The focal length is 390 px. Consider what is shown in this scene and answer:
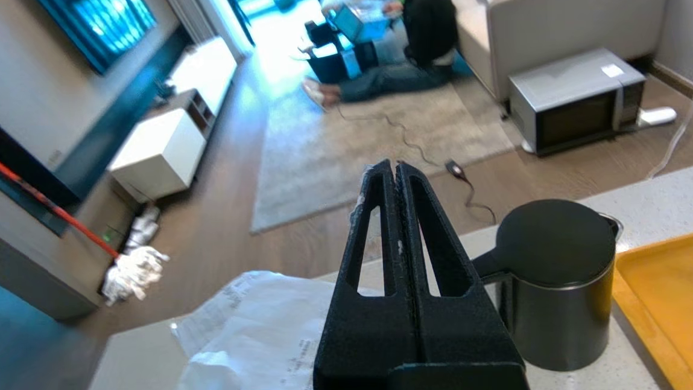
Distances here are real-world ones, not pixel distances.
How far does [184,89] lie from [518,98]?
258.0 centimetres

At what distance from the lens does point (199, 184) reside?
2.892m

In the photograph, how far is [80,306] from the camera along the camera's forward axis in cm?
215.8

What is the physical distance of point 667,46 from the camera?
1842 millimetres

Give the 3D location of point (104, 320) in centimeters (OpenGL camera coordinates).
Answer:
(-131.0, -67.9, -214.5)

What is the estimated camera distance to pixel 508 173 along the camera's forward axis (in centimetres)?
187.1

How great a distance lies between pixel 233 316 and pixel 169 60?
12.396 feet

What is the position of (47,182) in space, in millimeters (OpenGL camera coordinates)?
(-1616, 70, -2149)

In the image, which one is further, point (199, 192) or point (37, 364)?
point (199, 192)

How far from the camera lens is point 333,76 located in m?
3.109

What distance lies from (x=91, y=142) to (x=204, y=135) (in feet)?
2.531

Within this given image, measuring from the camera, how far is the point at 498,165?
76.41 inches

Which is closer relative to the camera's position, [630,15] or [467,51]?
[630,15]

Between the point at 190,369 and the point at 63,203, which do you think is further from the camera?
the point at 63,203

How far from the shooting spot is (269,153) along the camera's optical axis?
9.351ft

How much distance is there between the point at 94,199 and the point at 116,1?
1.747 metres

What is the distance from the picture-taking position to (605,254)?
1.219 ft
